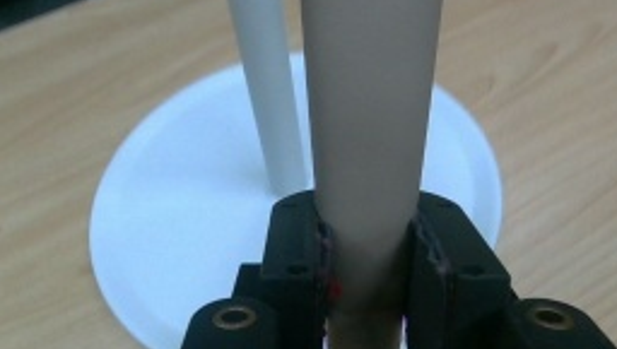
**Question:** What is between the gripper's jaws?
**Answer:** A thick, greyish-beige pole or tube

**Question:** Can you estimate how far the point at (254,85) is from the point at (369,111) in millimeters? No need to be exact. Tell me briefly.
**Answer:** Roughly 146 mm in a straight line.

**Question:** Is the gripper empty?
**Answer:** No, it's holding something.

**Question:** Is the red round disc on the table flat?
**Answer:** The round disc is white, not red.

